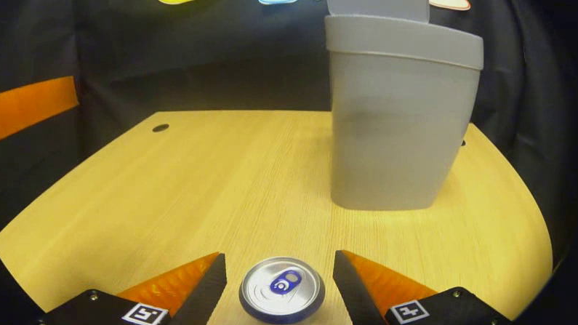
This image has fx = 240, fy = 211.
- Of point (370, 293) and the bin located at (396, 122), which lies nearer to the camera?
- point (370, 293)
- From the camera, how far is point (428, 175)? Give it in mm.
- approx. 279 millimeters
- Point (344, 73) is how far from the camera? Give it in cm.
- approx. 22.6 centimeters
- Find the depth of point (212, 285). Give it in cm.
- approx. 11.3 centimeters
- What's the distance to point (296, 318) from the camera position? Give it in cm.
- approx. 11.3 centimeters
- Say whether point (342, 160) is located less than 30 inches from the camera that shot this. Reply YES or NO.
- YES
